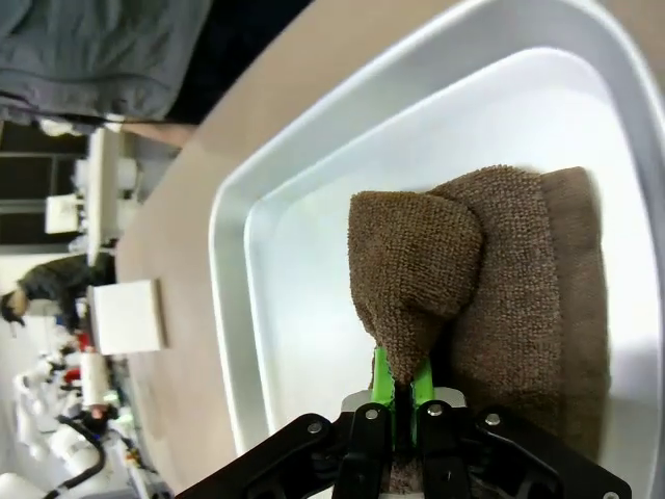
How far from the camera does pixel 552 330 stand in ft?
0.355

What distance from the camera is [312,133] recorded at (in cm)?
21.0

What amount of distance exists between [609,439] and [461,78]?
0.160m

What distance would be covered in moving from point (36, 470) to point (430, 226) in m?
5.876

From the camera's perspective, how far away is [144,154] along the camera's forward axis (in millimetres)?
3788

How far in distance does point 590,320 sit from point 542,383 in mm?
27

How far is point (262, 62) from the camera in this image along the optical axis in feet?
0.913

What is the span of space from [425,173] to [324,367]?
131mm

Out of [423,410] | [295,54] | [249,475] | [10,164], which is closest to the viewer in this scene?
[249,475]

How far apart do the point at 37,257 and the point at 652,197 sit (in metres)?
6.153

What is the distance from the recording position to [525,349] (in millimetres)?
112

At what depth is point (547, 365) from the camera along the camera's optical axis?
10.8cm

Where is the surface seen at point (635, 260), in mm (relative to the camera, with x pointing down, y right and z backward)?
(0, 104, -97)

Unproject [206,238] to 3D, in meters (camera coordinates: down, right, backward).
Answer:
(-0.022, -0.122, -0.369)

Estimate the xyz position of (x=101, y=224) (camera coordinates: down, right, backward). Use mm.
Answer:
(-167, -1026, -1509)

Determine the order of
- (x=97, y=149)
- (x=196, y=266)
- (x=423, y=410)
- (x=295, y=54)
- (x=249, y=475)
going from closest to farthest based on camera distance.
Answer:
1. (x=249, y=475)
2. (x=423, y=410)
3. (x=295, y=54)
4. (x=196, y=266)
5. (x=97, y=149)

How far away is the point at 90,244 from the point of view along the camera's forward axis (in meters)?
1.672

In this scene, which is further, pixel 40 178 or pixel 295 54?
pixel 40 178

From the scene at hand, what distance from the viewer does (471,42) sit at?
13.4cm

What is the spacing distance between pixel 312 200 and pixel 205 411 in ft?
1.006

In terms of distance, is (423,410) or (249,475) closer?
(249,475)

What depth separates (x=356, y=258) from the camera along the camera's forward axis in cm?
14.1

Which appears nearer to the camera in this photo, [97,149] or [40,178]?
[97,149]
